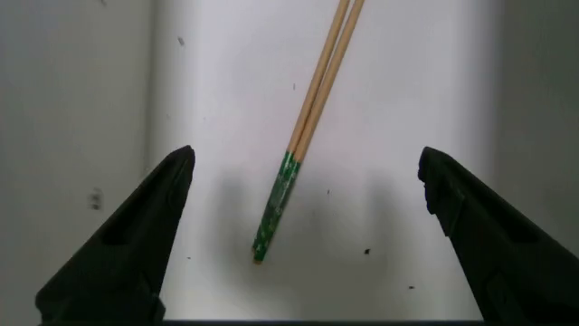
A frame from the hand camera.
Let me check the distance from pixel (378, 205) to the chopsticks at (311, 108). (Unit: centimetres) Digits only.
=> 7.9
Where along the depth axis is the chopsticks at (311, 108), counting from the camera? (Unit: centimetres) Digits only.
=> 19.5
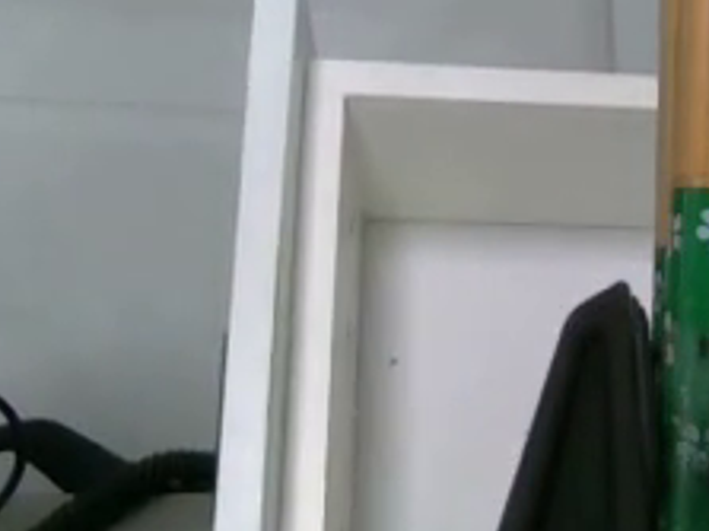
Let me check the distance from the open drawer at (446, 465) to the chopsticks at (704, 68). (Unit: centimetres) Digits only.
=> 45.3
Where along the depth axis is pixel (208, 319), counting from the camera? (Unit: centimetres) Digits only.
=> 98.6
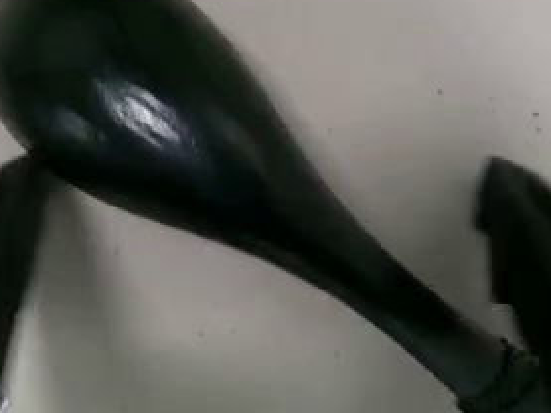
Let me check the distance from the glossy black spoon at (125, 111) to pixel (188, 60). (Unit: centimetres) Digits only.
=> 1.4
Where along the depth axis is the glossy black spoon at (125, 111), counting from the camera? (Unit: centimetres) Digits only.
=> 10.1
